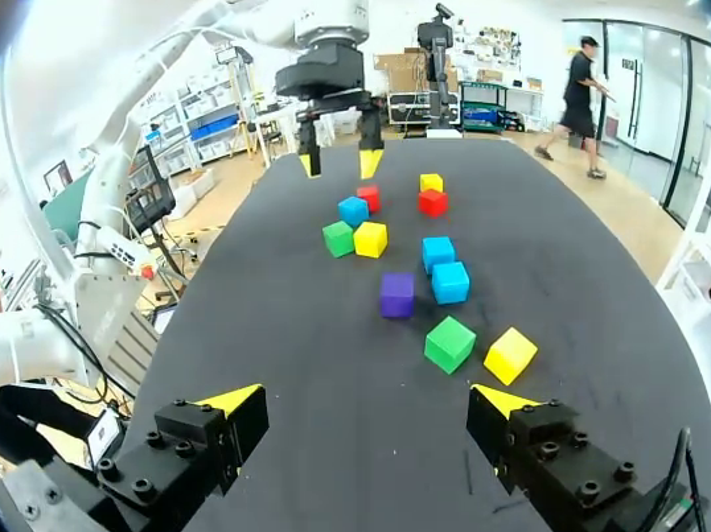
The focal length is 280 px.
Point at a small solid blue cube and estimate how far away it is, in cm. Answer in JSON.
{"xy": [449, 281], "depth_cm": 25.9}
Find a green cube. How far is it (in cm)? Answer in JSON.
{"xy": [449, 343], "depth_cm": 21.1}
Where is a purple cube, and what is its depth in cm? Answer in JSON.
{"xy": [397, 287], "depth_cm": 25.8}
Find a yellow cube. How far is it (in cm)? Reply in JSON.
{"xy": [510, 354], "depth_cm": 19.6}
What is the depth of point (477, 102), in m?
3.31
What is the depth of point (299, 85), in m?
0.23
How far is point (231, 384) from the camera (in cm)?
23.0
